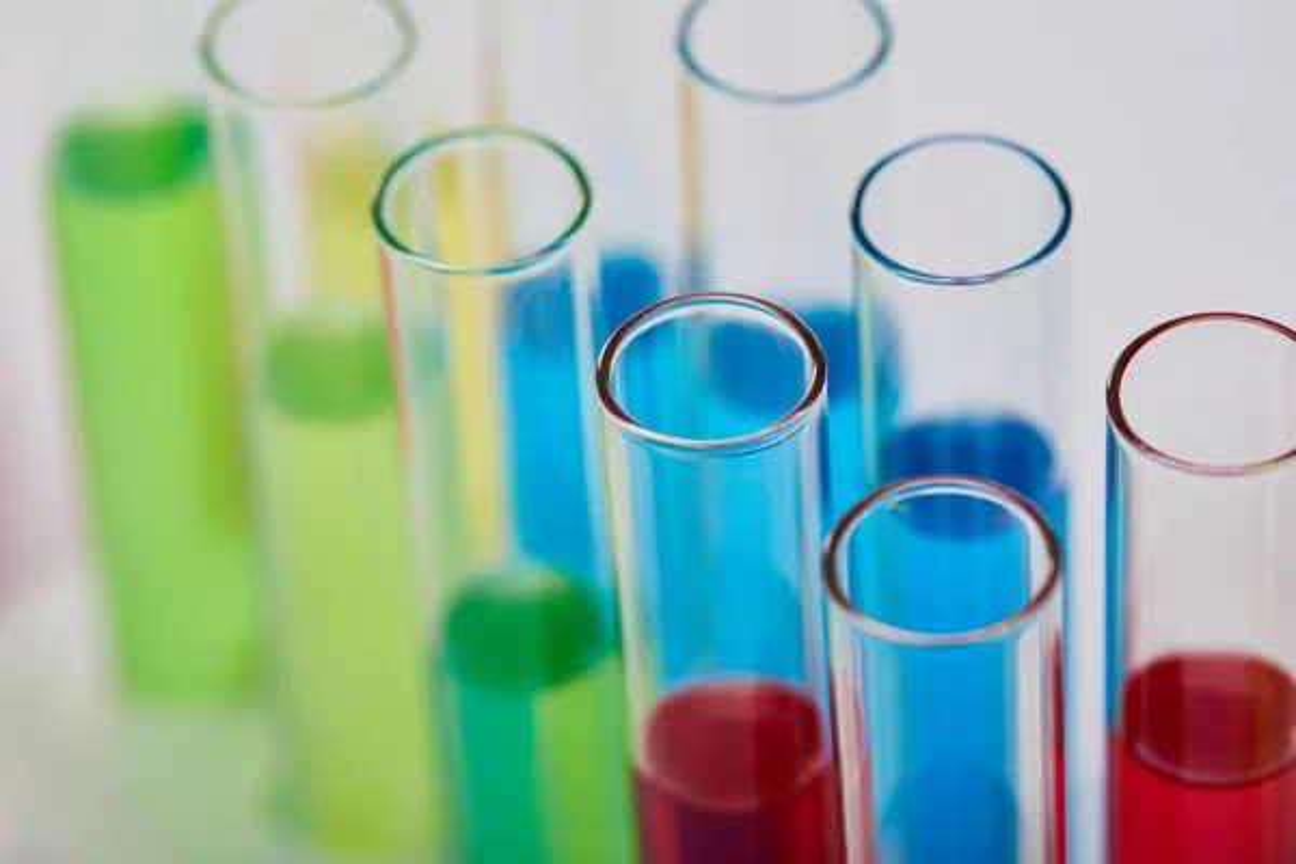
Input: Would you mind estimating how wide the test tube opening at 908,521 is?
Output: 1.6 cm.
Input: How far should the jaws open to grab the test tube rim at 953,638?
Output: 1.6 cm.
